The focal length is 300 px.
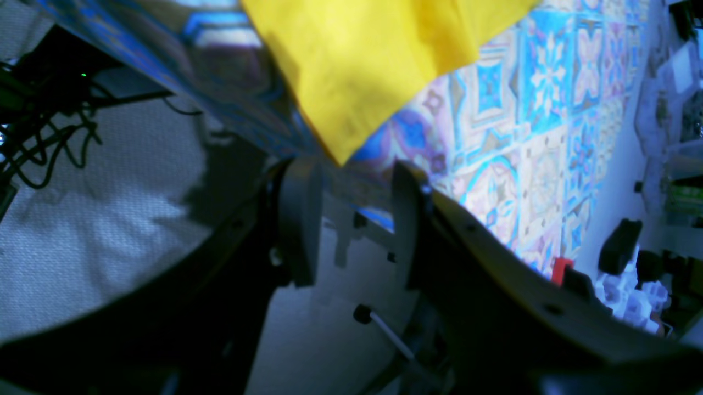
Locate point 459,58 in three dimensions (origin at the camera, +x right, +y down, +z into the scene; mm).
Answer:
(52, -67, 145)

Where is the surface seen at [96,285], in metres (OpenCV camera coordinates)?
(-0.581, 0.199, 0.676)

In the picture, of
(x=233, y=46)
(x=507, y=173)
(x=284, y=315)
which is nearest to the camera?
(x=233, y=46)

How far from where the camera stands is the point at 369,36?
0.419ft

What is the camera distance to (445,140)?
6.67 inches

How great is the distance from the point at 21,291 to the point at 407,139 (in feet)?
2.83

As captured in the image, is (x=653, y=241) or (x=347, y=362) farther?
(x=347, y=362)

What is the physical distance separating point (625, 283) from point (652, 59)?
0.34 m

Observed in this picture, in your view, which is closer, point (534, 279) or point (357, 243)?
point (534, 279)

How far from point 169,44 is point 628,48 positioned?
19.55 inches

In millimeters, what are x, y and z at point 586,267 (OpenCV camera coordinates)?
(301, 89, 384)

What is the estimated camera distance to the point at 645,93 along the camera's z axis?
430 millimetres

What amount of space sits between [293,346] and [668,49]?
1161 millimetres

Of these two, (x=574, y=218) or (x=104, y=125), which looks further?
(x=104, y=125)

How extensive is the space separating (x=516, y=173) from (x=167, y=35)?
0.764ft

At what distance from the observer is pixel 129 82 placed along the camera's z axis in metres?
0.64

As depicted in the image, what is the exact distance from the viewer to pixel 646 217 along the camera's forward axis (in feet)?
1.90

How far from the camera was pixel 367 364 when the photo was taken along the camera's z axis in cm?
121.2

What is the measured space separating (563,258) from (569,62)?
0.19 metres

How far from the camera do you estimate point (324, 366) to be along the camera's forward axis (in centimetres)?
108.9

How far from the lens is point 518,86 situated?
0.21 metres

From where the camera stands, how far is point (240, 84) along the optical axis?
0.12 metres

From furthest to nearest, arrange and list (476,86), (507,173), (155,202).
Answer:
1. (155,202)
2. (507,173)
3. (476,86)
